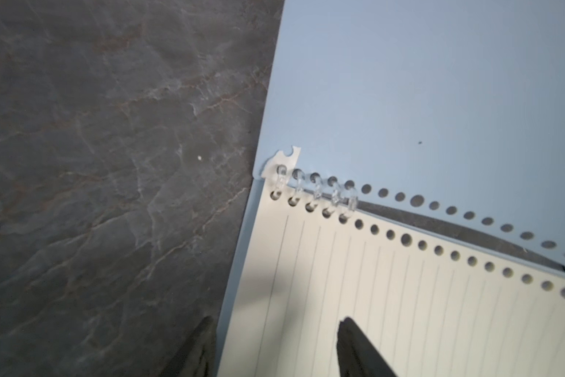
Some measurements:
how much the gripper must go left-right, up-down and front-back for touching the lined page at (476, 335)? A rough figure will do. right: 10 cm; down: 4 cm; forward: 2 cm
